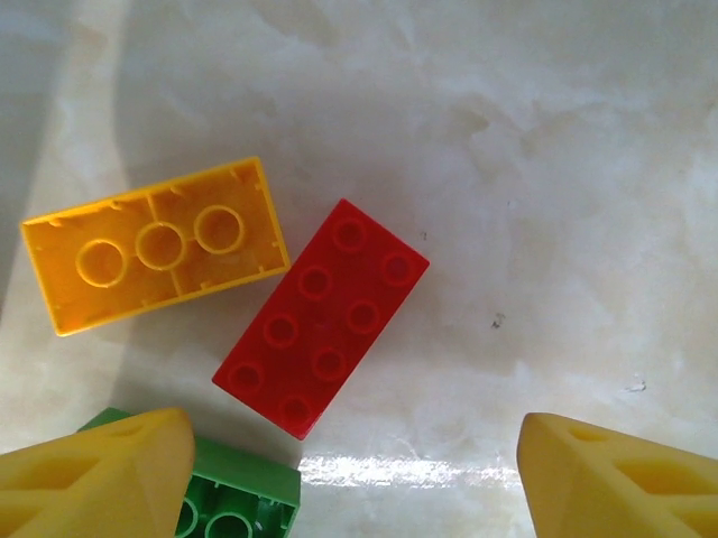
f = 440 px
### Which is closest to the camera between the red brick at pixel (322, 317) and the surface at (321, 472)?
When the red brick at pixel (322, 317) and the surface at (321, 472) are compared by distance to the camera, the closer is the red brick at pixel (322, 317).

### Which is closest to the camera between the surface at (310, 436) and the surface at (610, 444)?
When the surface at (310, 436) and the surface at (610, 444) are compared by distance to the camera, the closer is the surface at (610, 444).

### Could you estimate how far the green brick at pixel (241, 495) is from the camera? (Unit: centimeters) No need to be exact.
The green brick at pixel (241, 495) is at a depth of 13 cm.

